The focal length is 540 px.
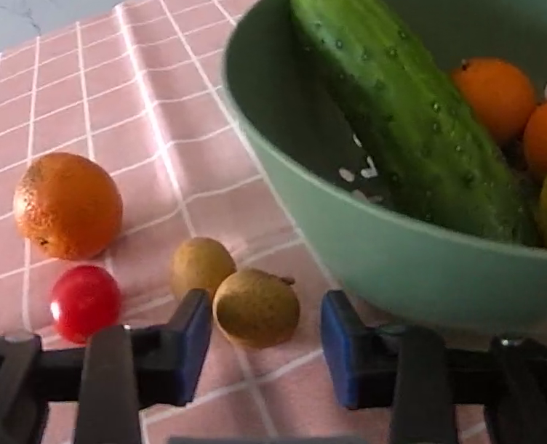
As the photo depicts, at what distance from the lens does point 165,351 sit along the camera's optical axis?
101mm

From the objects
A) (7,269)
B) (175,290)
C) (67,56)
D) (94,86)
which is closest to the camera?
(175,290)

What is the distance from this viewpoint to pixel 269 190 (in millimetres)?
233

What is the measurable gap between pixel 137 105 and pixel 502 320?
0.26 metres

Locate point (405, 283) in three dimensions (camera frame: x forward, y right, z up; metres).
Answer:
(0.112, 0.028, -0.013)

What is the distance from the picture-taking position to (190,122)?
11.23 inches

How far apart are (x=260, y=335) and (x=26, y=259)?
12.6cm

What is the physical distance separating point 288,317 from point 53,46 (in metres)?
0.36

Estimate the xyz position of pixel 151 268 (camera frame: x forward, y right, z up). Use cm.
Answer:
(21.4, -4.8, -1.9)

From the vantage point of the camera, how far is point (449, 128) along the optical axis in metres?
0.15

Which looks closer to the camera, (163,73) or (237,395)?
(237,395)

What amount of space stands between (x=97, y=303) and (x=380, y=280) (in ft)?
0.35

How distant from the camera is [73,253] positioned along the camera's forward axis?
0.684ft

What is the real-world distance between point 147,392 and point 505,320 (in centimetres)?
7.3

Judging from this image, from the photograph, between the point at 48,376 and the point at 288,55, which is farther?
the point at 288,55

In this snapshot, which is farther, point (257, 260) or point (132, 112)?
point (132, 112)

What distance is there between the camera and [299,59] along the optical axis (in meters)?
0.20

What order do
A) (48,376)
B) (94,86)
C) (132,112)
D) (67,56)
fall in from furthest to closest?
(67,56) > (94,86) > (132,112) > (48,376)

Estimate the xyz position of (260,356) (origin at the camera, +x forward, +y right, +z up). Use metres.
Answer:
(0.177, -0.004, -0.044)

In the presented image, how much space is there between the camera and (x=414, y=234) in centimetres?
9.5

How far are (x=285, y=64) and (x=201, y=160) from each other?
8.3cm

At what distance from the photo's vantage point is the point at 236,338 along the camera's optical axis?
169mm

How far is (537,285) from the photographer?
0.296 feet
